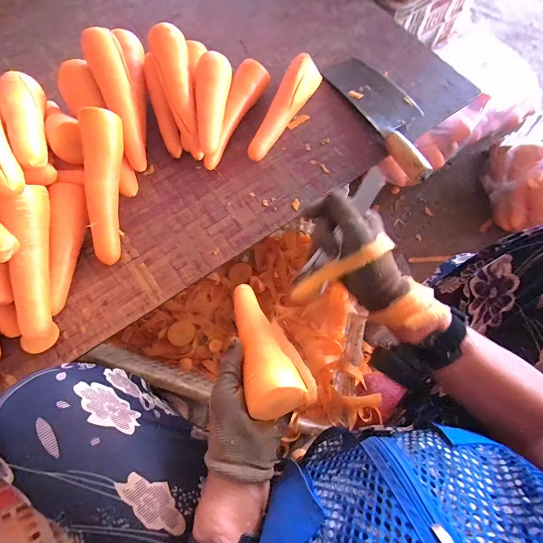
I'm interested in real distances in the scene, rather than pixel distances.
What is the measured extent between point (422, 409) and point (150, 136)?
58.0 cm

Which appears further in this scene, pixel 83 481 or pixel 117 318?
pixel 117 318

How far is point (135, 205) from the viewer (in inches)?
18.74

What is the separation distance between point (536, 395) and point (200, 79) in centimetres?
56.3

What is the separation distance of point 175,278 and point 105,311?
0.343 ft

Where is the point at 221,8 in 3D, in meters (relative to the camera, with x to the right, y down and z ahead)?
(-0.098, -0.514, 0.606)

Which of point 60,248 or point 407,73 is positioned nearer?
point 60,248

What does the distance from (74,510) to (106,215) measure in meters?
0.33

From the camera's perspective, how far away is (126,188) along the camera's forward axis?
18.23 inches

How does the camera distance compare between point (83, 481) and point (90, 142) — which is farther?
point (90, 142)

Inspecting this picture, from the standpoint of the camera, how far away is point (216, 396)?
31.5cm

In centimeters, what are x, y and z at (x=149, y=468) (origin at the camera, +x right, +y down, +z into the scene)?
(-12.2, 19.6, 30.8)

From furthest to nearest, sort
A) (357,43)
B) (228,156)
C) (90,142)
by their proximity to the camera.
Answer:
1. (357,43)
2. (228,156)
3. (90,142)

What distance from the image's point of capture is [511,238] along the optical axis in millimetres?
440

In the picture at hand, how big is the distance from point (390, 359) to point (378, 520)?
0.826ft

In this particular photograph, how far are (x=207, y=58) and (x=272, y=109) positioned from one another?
0.12 metres

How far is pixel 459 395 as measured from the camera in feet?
1.11

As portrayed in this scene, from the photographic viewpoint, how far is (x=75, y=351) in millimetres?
413

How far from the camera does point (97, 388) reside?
0.33 meters

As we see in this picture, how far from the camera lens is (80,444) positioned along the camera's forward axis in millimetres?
289

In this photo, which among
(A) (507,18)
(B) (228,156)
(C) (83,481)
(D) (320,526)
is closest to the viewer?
(D) (320,526)

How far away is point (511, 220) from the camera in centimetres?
74.1

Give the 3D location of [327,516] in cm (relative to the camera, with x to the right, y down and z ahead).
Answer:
(4.6, 19.9, 25.1)
